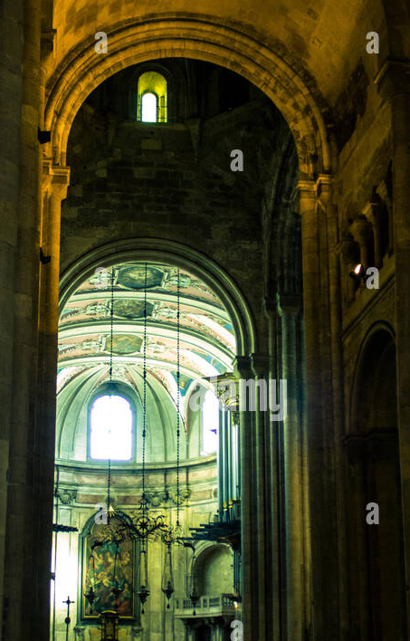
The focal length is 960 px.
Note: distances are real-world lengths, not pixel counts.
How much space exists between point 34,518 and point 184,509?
2476 centimetres

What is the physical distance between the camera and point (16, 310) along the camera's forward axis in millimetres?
9981

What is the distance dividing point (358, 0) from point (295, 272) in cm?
881

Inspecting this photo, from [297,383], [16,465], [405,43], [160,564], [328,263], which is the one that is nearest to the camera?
[16,465]

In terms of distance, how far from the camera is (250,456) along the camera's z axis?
2525 cm

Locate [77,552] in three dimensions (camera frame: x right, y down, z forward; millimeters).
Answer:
(-5500, 9946, 40549)

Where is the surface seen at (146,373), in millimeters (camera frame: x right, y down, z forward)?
(-2607, 2366, 42682)

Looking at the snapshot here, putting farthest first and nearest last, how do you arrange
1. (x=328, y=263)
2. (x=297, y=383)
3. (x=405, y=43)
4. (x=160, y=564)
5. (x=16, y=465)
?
1. (x=160, y=564)
2. (x=297, y=383)
3. (x=328, y=263)
4. (x=405, y=43)
5. (x=16, y=465)

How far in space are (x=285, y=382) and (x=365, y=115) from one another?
8.29 m

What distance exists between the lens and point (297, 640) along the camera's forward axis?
20.4m

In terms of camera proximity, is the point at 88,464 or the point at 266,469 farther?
the point at 88,464

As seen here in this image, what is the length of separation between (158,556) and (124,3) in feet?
87.3

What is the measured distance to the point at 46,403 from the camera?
18.4 meters

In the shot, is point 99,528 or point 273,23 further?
point 99,528

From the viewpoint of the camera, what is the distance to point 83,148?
86.1ft

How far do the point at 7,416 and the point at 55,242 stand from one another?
35.5 ft

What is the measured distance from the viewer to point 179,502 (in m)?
41.0

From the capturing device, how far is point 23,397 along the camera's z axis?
998cm

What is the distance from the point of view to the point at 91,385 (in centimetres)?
4308

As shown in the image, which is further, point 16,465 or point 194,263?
point 194,263

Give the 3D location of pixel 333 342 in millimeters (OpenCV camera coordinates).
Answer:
(2521, 441, 18842)

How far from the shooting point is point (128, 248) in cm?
2598

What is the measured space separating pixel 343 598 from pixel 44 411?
6.62m
